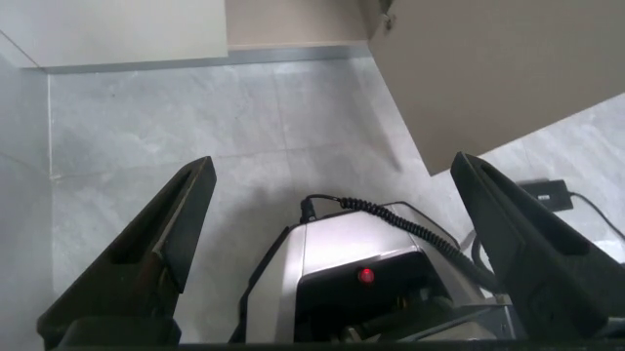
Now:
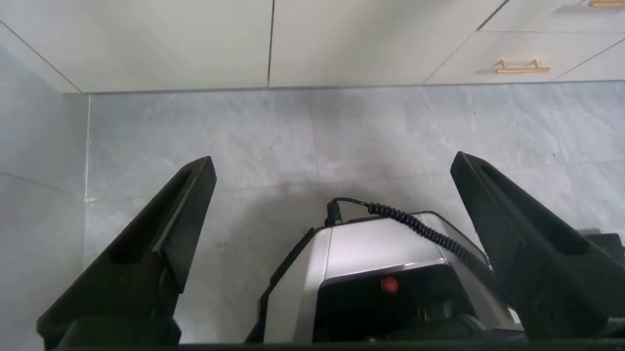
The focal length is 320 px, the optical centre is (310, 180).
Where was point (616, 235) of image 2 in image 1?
[562, 181]
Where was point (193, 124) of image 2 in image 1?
[158, 99]
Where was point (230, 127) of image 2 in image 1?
[196, 101]
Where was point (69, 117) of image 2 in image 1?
[28, 93]
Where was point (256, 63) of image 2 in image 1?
[214, 30]
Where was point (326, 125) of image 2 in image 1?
[290, 95]
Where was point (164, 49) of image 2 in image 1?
[122, 14]
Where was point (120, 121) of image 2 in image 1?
[83, 99]
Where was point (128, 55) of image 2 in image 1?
[85, 21]
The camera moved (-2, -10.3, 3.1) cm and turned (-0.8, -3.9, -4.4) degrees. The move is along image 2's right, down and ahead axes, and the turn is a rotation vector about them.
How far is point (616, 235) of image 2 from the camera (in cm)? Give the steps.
Match in image 1: (562, 181)
Lens distortion: small
Corrected for the turn = (562, 181) rotated by (0.8, 3.9, 4.4) degrees = (599, 198)
Shift in y = 198 - 235 = -37 px
Pixels from centre = 198 - 180 = 18 px
Depth = (focal length * move down - pixels from centre * move ahead) / shift = (320 * (-10.3) - 18 * 3.1) / (-37) = (-3296 - 55.8) / (-37) = -3351.8 / (-37) = 90.6 cm
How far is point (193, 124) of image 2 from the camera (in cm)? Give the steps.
Match in image 1: (158, 99)
Lens distortion: small
Corrected for the turn = (158, 99) rotated by (0.8, 3.9, 4.4) degrees = (190, 86)
Shift in y = 86 - 124 = -38 px
Pixels from centre = 86 - 180 = -94 px
Depth = (focal length * move down - pixels from centre * move ahead) / shift = (320 * (-10.3) - (-94) * 3.1) / (-38) = (-3296 - (-291.4)) / (-38) = -3004.6 / (-38) = 79.1 cm
